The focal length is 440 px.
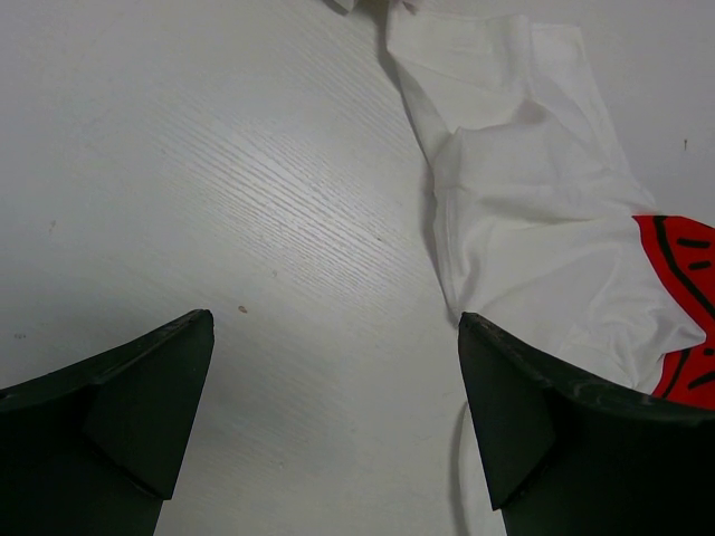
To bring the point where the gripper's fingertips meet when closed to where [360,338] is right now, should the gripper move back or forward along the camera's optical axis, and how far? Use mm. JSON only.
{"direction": "forward", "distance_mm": 147}

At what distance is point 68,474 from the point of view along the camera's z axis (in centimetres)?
7.6

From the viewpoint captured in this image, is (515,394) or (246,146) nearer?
(515,394)

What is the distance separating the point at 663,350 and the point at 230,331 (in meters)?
0.325

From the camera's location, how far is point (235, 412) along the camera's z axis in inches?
10.74

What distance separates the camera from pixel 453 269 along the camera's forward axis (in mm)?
309

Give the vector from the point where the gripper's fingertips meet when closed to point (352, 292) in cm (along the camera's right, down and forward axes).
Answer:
(0.8, -0.4, 14.4)

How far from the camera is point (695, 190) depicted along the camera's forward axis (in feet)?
1.280

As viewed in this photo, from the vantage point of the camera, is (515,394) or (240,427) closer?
(515,394)

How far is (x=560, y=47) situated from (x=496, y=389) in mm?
329

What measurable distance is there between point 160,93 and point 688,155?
434 millimetres

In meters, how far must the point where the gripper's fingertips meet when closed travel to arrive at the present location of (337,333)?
0.144

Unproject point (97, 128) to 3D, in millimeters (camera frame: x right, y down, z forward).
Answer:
(-142, -81, 245)

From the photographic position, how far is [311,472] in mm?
288

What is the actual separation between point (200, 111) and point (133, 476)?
0.725 feet

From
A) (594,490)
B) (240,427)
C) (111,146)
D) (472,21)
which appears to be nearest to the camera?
(594,490)

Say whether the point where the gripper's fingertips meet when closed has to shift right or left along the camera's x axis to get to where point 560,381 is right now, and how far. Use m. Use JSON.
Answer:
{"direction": "right", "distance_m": 0.047}

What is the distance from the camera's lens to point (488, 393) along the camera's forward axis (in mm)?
116

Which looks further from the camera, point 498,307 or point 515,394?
point 498,307

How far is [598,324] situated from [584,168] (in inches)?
4.66

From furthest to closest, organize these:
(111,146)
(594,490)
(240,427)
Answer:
(240,427), (111,146), (594,490)

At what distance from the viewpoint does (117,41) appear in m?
0.247

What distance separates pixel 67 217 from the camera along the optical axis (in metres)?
0.242

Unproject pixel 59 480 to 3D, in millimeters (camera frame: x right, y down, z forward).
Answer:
(-49, 35, 74)

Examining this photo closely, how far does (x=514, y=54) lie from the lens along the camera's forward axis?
0.312 metres

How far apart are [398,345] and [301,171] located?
0.442ft

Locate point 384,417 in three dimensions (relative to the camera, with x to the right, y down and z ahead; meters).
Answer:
(0.025, 0.100, 0.303)
